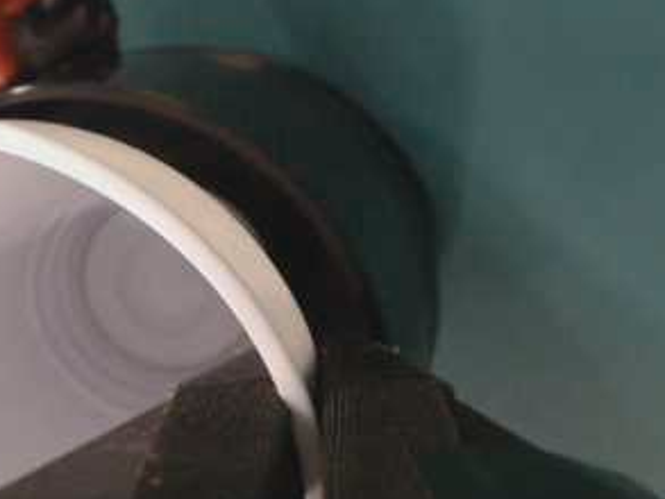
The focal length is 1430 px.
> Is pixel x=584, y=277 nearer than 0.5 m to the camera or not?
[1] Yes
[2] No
[1] Yes
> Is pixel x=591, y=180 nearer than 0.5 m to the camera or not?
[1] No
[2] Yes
[2] Yes
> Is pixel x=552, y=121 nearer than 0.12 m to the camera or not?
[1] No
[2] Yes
[1] No
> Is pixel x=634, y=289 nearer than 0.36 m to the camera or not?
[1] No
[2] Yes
[2] Yes
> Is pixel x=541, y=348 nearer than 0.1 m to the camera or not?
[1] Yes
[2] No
[2] No
